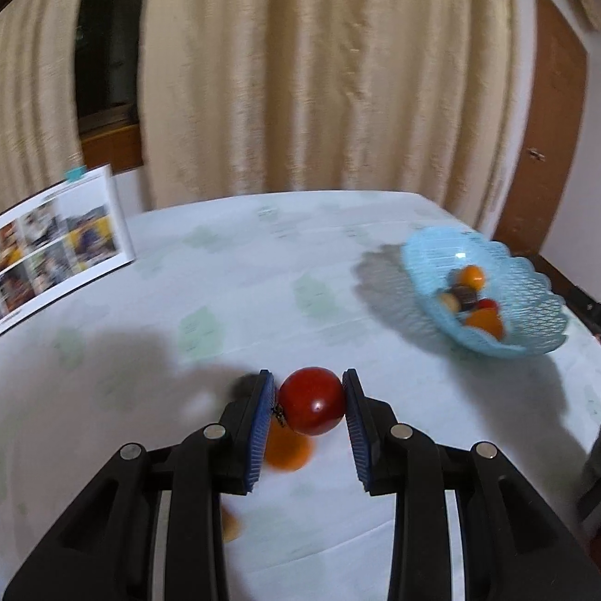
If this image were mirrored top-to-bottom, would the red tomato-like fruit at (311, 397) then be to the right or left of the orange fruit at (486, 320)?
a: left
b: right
a
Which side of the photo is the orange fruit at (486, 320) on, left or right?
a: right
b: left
a
